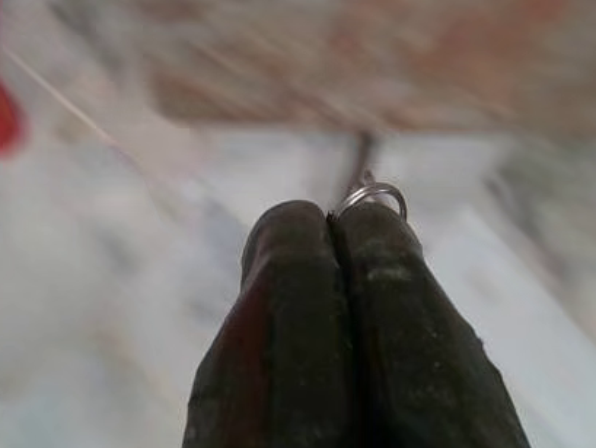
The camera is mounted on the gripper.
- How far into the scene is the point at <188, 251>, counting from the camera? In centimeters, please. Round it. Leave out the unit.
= 72
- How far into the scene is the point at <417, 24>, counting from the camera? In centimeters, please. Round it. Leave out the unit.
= 37
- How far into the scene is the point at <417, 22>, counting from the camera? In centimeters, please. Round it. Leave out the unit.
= 37
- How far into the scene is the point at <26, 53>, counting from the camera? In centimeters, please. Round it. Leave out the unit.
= 78
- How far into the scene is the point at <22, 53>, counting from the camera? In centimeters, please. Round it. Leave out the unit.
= 78
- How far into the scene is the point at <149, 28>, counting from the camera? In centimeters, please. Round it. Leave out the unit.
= 37
